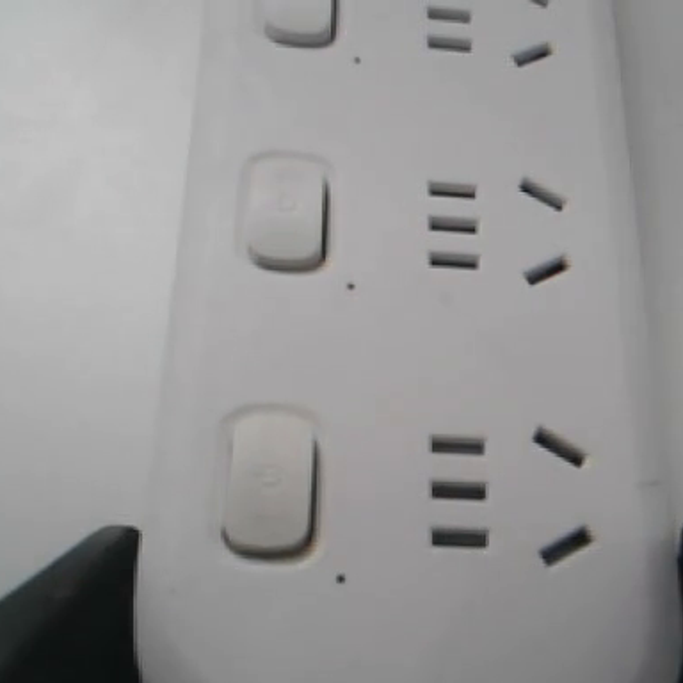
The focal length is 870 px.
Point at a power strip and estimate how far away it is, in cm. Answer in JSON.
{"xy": [436, 578], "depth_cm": 10.9}
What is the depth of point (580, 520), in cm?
11.4
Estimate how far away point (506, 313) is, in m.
0.124
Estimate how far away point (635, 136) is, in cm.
17.4
